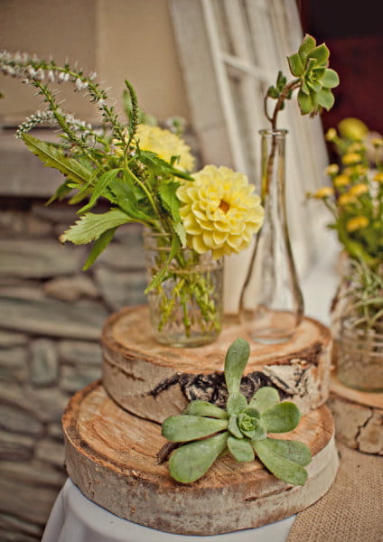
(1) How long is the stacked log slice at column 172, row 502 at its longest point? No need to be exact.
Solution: ~25 cm.
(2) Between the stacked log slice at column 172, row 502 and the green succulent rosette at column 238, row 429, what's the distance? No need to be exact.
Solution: ~9 cm.
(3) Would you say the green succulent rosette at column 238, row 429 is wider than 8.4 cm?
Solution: Yes.
